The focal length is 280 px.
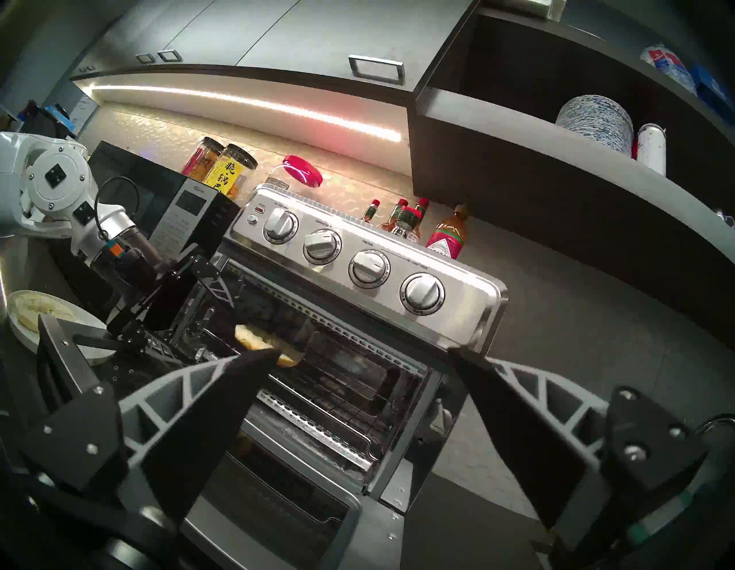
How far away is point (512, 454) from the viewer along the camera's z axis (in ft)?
0.240

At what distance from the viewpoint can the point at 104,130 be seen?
1.278 m

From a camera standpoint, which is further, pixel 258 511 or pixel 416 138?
pixel 416 138

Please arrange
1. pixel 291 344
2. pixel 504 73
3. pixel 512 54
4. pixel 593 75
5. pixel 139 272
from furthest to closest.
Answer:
pixel 504 73, pixel 512 54, pixel 593 75, pixel 291 344, pixel 139 272

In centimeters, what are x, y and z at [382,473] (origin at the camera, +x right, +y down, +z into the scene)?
(2.1, 21.5, 28.7)

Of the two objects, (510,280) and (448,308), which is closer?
(448,308)

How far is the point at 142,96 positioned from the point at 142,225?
1.139 metres

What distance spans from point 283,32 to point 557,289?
3.002ft

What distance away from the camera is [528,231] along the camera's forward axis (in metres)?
0.658

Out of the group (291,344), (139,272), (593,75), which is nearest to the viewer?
(139,272)

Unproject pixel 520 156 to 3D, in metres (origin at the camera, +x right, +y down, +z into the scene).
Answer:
(0.274, -0.213, 0.455)

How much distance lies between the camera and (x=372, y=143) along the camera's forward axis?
2.284 ft

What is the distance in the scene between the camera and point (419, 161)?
2.029 feet

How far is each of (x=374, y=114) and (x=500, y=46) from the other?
1.272 feet

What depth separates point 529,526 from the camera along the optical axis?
48.3cm

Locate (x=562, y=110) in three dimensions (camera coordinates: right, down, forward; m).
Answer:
(0.449, -0.379, 0.543)

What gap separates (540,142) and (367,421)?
0.511m

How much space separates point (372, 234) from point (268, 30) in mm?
664

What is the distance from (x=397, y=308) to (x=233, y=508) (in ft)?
0.983

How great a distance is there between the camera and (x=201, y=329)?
39.0 cm

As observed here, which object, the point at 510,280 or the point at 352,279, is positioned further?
the point at 510,280

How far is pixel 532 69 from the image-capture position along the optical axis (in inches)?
23.40

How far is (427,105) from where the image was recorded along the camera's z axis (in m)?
0.489
